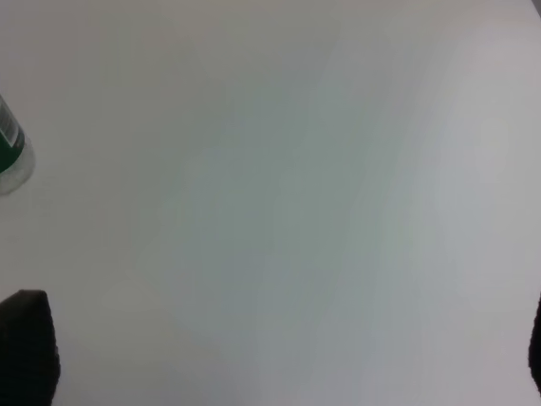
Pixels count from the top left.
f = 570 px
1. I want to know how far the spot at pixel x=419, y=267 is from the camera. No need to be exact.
39 cm
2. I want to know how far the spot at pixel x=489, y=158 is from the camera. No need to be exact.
45 cm
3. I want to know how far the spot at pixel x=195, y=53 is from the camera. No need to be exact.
52 cm
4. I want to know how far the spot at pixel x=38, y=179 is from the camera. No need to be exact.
44 cm
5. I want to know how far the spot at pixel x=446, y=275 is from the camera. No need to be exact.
39 cm
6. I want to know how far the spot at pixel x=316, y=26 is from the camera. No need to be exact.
54 cm
